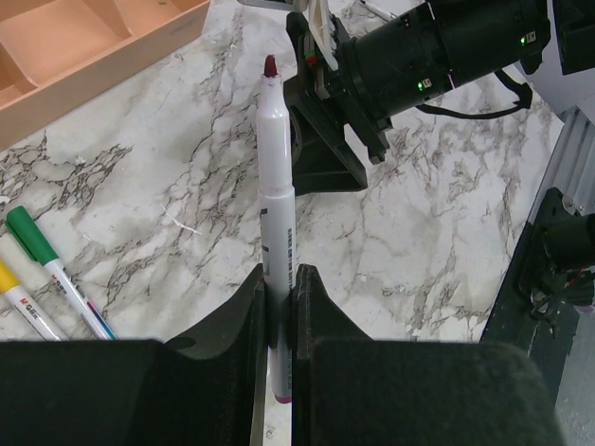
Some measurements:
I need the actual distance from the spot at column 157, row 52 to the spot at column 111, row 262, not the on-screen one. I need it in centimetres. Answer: About 18.0 centimetres.
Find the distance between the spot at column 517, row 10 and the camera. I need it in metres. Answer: About 0.198 metres.
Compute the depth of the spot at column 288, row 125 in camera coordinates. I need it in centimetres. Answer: About 9.0 centimetres.
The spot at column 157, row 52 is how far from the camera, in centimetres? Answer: About 31.5 centimetres.
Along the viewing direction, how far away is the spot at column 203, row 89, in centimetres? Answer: About 33.8 centimetres.
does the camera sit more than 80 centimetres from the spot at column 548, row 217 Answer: No.
